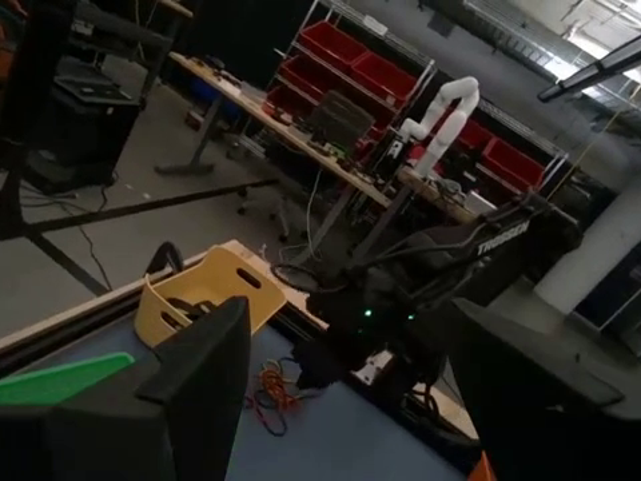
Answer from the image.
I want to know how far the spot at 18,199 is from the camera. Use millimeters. 1815 millimeters.
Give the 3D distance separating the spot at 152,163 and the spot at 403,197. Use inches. Somewhere around 73.1 inches.
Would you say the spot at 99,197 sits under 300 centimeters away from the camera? yes
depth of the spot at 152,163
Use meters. 3.165 meters.
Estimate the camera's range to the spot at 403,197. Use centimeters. 256.4 centimeters.
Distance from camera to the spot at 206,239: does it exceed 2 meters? yes
